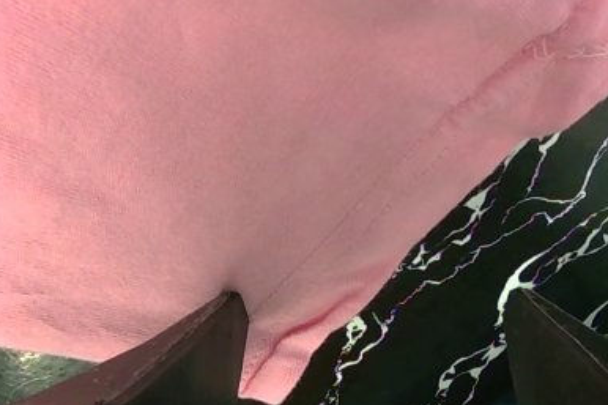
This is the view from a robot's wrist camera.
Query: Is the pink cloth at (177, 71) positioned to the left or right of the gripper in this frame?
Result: The pink cloth? left.
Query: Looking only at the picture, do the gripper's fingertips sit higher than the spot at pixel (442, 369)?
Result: Yes.
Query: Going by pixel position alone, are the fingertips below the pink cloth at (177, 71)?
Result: Yes.
